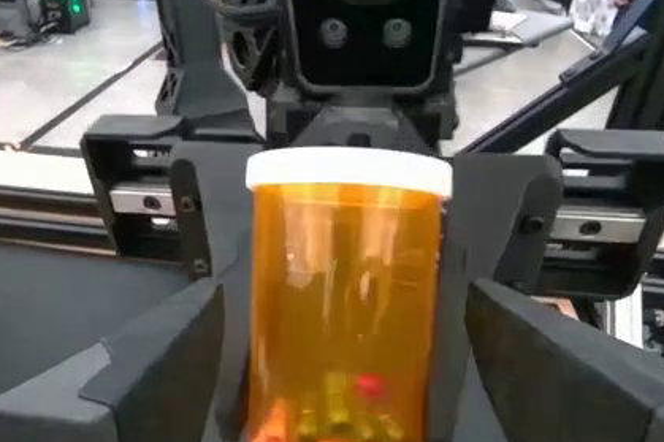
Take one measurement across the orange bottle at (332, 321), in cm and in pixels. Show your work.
Physical size ~ 3.7 cm
Endpoints: (251, 321), (436, 321)
Size in the image = 436 - 251 = 185 px
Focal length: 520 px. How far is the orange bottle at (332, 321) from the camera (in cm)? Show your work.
Distance from the camera = focal length * physical size / size in the image = 520 * 3.7 / 185 = 10.4 cm
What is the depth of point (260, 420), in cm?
10.3
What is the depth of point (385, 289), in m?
0.097
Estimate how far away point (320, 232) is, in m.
0.097
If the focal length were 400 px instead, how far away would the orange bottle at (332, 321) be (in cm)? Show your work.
Distance from the camera = focal length * physical size / size in the image = 400 * 3.7 / 185 = 8.0 cm
